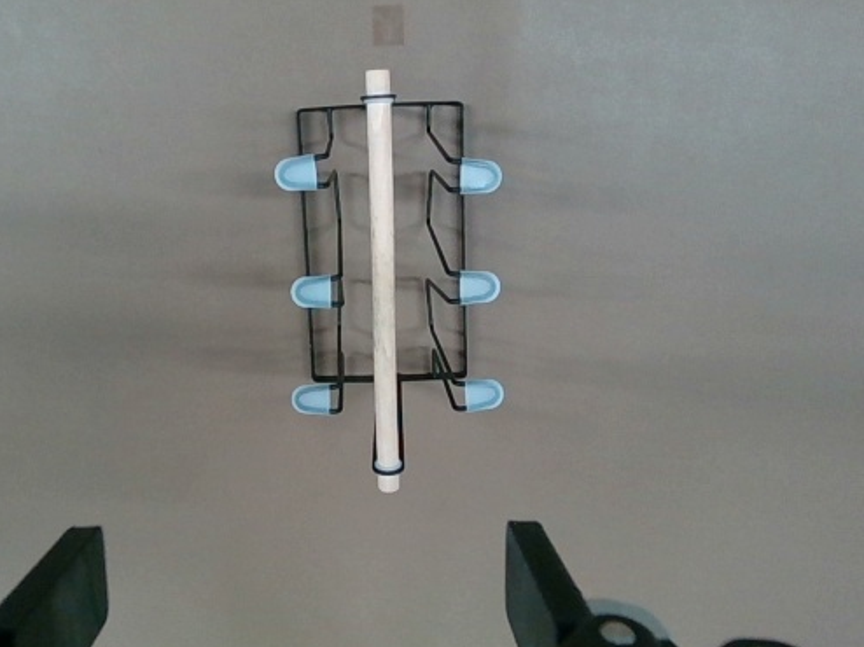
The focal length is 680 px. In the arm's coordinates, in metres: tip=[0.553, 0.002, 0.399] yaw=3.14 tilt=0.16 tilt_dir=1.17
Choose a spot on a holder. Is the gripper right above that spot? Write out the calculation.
Holder: at (382, 273)
Where the gripper would land: (369, 240)
Offset right in the image ≈ 0.013 m
Offset up in the image ≈ 0.012 m, after correcting for the viewing angle (in raw pixels, the point is below the landing spot)
Image right, in the arm's axes = (cos(yaw), sin(yaw)) = (cos(3.14), sin(3.14)) = (-1.000, 0.002)
Image up, in the arm's axes = (-sin(yaw), cos(yaw)) = (-0.002, -1.000)
Move = offset right × image right + offset up × image up = 0.013 × (-1.000, 0.002) + 0.012 × (-0.002, -1.000) = (-0.013, -0.012) m
New position = tip + move = (0.553, 0.002) + (-0.013, -0.012) = (0.540, -0.010) m
Length of the move = √((-0.013)² + (-0.012)²) = 0.018 m
Lined up (within 0.02 m)? 0.018 < 0.02, so yes
